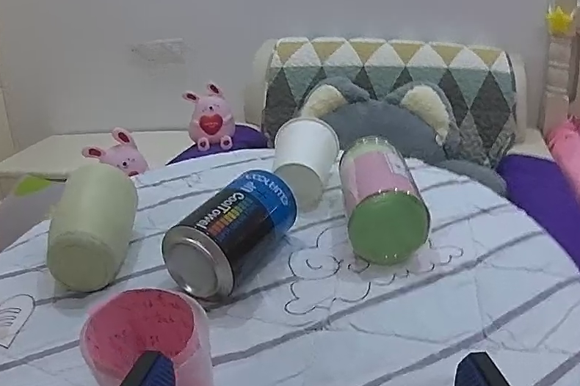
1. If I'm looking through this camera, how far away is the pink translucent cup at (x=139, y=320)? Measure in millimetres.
Roughly 231 millimetres.
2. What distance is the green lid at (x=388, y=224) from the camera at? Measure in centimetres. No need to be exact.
I'd estimate 34 centimetres.
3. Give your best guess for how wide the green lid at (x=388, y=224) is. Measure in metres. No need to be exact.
Approximately 0.06 metres.
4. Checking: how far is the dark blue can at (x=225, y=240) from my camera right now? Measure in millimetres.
It's roughly 308 millimetres from the lens.
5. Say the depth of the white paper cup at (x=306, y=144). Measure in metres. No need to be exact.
I'd say 0.46 metres.
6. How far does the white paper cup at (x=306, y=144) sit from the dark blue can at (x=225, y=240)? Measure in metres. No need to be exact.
Around 0.19 metres, point to point.
